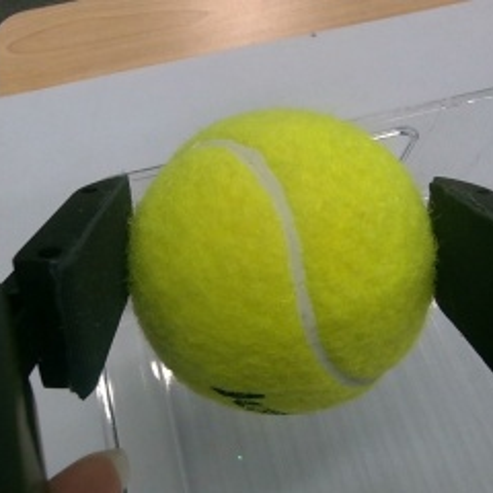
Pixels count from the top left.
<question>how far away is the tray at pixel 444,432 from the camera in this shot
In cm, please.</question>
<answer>About 17.7 cm.</answer>
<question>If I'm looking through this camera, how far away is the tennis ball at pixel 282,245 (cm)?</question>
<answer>About 6.4 cm.</answer>
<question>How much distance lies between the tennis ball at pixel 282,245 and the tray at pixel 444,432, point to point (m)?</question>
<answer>About 0.154 m.</answer>
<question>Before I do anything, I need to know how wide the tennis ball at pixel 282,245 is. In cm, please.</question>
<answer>About 5.4 cm.</answer>
